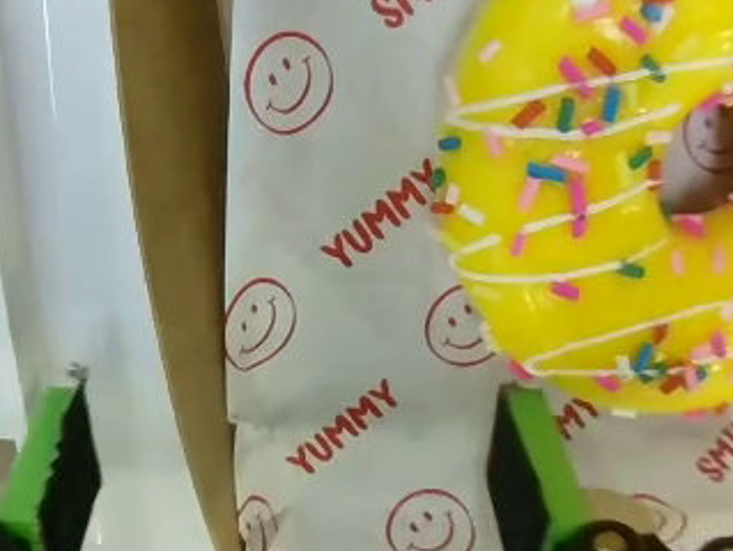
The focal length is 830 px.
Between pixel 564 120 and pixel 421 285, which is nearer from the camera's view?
pixel 564 120

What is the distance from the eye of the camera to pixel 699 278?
13.1 cm

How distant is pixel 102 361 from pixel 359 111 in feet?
0.23

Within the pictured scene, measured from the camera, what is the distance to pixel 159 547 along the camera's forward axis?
0.589ft

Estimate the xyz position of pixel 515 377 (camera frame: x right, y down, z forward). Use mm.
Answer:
(30, 20, 164)

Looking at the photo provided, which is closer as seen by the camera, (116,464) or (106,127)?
(106,127)

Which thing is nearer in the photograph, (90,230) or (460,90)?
(460,90)

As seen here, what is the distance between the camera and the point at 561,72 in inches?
4.61

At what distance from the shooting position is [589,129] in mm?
119

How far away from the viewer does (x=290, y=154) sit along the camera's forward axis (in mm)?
146

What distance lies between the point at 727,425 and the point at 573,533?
0.281 feet

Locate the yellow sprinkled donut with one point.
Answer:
(685, 152)

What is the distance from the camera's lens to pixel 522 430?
5.39 inches

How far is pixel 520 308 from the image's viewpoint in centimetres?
13.2

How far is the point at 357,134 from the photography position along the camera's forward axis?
146 mm

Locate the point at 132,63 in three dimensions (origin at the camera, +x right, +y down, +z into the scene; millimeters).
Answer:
(-33, -30, 113)

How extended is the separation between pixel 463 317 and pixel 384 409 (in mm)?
24

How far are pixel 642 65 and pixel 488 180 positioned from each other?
2.9 centimetres
